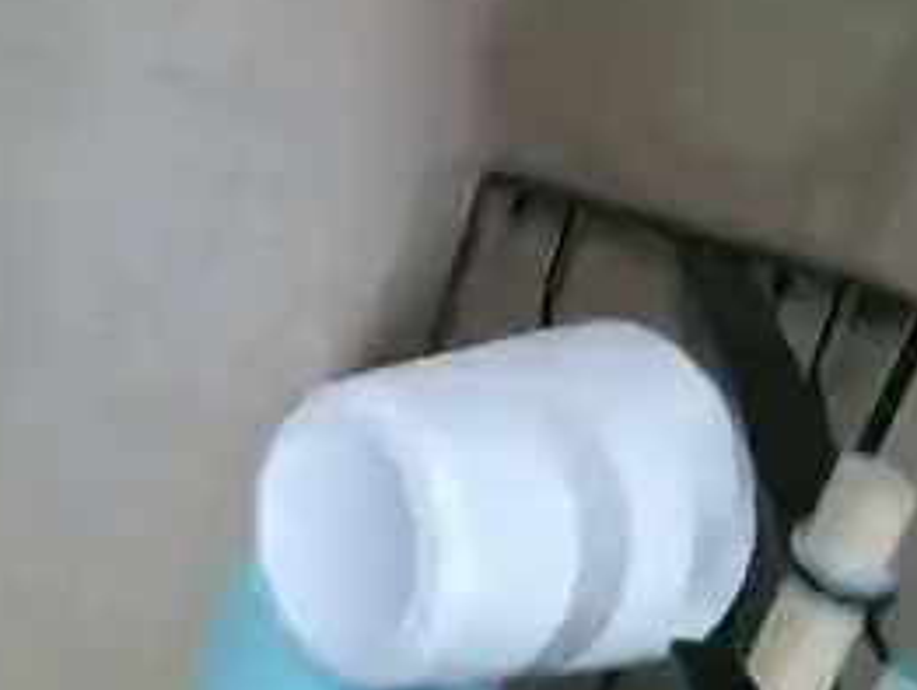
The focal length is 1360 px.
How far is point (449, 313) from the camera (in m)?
0.393
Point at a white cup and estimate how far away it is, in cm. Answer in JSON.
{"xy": [516, 506], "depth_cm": 24.9}
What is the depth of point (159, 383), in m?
0.407
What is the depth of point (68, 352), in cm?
40.7
